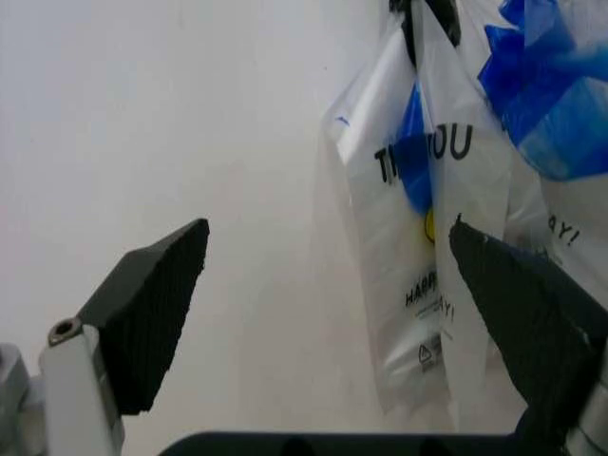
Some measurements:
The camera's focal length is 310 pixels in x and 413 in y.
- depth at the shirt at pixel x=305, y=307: can't see any shirt
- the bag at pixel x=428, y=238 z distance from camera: 408 millimeters
